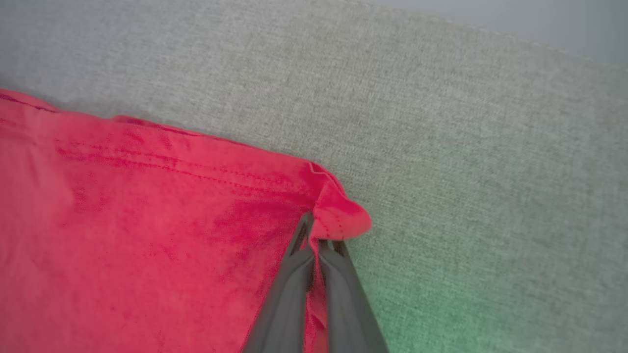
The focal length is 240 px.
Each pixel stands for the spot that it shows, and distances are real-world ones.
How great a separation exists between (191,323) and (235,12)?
16.7 centimetres

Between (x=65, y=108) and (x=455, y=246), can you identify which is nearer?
(x=455, y=246)

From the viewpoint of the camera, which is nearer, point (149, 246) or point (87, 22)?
point (149, 246)

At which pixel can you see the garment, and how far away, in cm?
(122, 220), 11.9 cm

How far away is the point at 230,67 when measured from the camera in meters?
0.130

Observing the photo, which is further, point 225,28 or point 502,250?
point 225,28

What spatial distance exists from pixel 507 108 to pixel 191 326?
17.9cm

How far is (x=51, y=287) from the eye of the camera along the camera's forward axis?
0.114 m

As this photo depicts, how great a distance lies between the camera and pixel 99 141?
4.83 inches

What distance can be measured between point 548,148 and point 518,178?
0.072ft

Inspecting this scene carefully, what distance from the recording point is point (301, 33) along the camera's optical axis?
0.131 meters

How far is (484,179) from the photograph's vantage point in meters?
0.106

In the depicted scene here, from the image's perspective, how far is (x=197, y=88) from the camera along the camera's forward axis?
0.423 ft

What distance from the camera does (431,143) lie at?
0.112m

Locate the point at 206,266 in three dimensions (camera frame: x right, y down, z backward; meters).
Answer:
(-0.049, 0.042, -0.110)

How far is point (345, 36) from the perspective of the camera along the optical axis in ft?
0.415

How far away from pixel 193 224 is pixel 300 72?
9.4 cm

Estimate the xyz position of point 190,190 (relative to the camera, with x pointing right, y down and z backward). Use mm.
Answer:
(-60, 7, -118)
